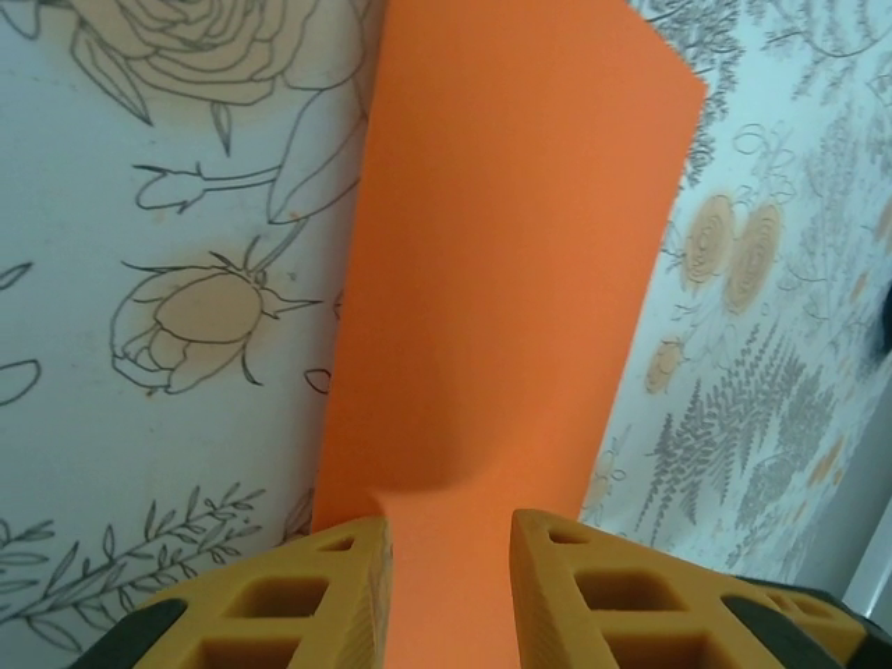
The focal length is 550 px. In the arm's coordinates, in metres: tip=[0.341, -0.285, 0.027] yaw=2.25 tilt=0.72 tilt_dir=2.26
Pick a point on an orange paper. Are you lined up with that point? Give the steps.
Orange paper: at (534, 121)
Spot straight below the gripper: (399, 495)
Gap right in the image ≈ 0.032 m
Gap up in the image ≈ 0.064 m
Image right, in the arm's axes = (cos(yaw), sin(yaw)) = (cos(2.25), sin(2.25)) = (-0.628, 0.778)
Image up, in the arm's axes = (-sin(yaw), cos(yaw)) = (-0.778, -0.628)
Move = gap right × image right + gap up × image up = 0.032 × (-0.628, 0.778) + 0.064 × (-0.778, -0.628) = (-0.070, -0.015) m
New position = tip + move = (0.341, -0.285) + (-0.070, -0.015) = (0.271, -0.300) m
Length of the move = √((-0.070)² + (-0.015)²) = 0.072 m
Lined up (within 0.02 m)? 0.072 ≥ 0.02, so no
